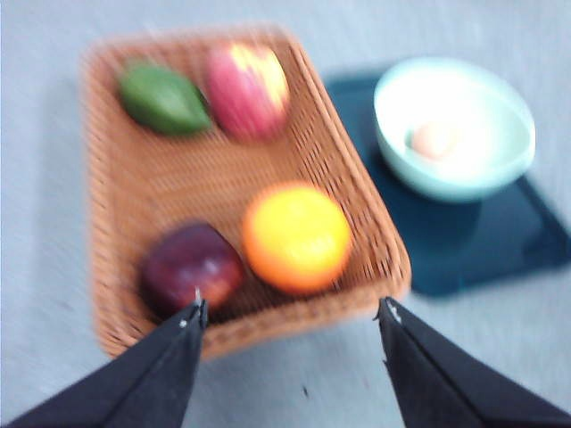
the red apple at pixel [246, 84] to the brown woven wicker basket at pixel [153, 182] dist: 0.116 m
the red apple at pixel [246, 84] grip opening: 0.072 m
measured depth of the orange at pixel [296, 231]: 0.265 m
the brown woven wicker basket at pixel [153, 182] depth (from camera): 0.354 m
